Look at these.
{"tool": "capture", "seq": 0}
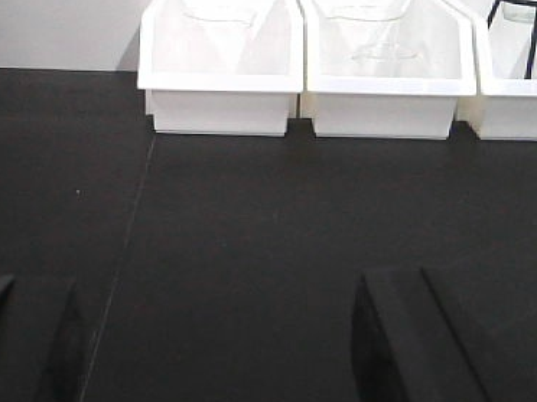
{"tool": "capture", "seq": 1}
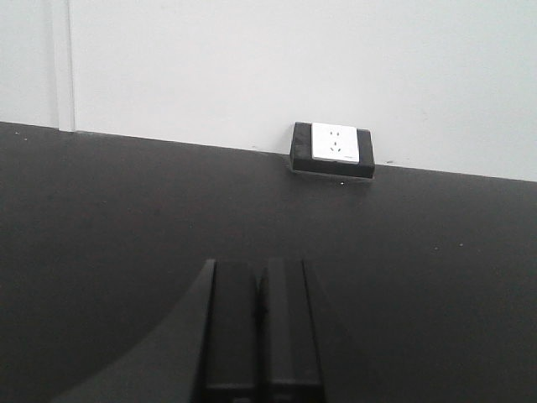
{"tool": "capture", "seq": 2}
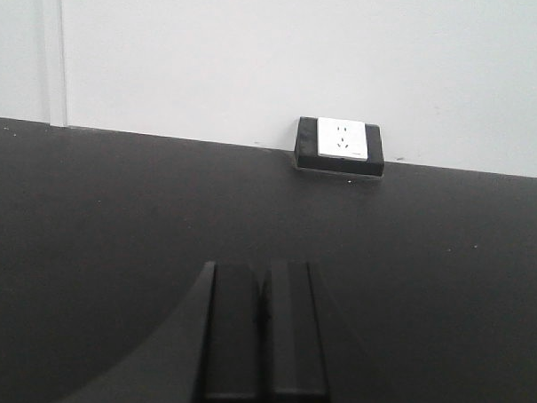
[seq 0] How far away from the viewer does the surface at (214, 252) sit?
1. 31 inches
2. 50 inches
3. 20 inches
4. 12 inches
3
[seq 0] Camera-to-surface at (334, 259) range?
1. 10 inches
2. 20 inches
2
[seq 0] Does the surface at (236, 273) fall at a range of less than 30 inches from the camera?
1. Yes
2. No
1
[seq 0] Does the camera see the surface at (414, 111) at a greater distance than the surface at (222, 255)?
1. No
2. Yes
2
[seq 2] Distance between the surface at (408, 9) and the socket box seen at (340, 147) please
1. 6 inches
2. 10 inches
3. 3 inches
2
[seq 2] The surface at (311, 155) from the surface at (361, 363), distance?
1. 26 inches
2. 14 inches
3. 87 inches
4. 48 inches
1
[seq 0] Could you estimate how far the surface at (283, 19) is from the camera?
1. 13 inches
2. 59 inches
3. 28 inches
3
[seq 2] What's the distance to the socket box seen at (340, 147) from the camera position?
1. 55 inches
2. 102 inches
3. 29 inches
3
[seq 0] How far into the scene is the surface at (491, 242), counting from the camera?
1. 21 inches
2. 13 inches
1
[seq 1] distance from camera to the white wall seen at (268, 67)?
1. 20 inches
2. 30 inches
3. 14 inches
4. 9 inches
2
